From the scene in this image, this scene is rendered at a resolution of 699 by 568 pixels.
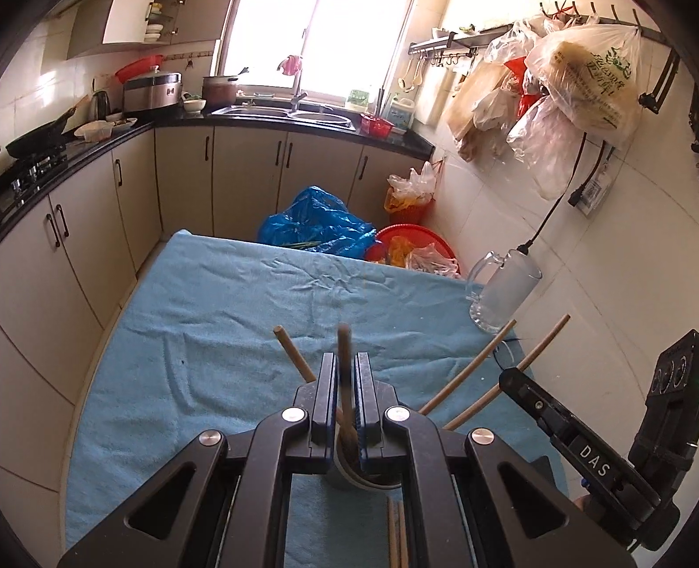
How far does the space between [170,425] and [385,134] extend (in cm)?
142.4

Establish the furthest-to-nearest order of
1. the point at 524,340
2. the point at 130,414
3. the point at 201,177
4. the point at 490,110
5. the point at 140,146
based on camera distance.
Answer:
the point at 201,177 > the point at 140,146 > the point at 490,110 > the point at 524,340 > the point at 130,414

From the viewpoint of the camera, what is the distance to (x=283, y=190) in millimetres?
1312

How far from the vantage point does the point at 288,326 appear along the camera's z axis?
14.66 inches

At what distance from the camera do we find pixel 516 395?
14.1 centimetres

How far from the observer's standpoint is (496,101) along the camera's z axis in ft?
2.036

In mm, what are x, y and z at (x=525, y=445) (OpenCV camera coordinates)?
(280, 252, 304)

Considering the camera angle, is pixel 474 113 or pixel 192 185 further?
pixel 192 185

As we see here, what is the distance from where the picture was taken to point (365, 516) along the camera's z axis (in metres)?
0.209

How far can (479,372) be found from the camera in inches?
15.59

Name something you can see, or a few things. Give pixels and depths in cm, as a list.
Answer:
- blue plastic bag [318, 226]: 80.0 cm
- red basin [416, 239]: 93.0 cm
- round utensil holder [371, 482]: 16.3 cm
- dark chopstick [345, 375]: 11.8 cm
- blue towel [194, 349]: 30.0 cm

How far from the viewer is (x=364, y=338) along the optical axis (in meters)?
0.392

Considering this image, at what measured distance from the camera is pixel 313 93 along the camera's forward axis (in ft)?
4.739

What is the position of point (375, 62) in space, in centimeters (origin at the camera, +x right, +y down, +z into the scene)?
(17.4, -144.8, 133.2)

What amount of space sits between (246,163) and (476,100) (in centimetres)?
106.1

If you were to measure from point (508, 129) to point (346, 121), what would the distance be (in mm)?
966

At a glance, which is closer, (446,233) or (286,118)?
(446,233)

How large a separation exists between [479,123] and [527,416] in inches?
32.21
